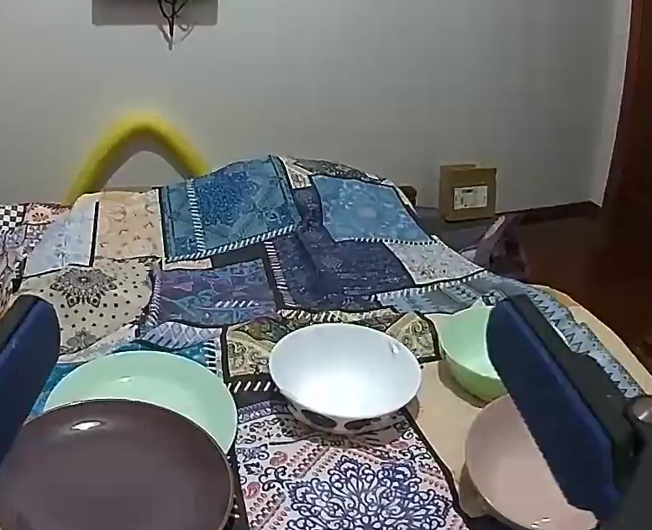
Of the white bowl at (346, 371) and the pink bowl at (523, 468), the more remote from the camera is the white bowl.
Along the camera's viewing axis, pixel (612, 189) is 87.4 in out.
Comparing the mint plate at (149, 388) and the cardboard box at (468, 191), the smaller distance from the camera belongs to the mint plate.
The distance between the lens and the patchwork-covered bed at (241, 233) is 35.9 in.
The range from the camera to the purple plate at (111, 489) is 14.1 in.
Looking at pixel (521, 381) and pixel (343, 29), the one further back is pixel (343, 29).
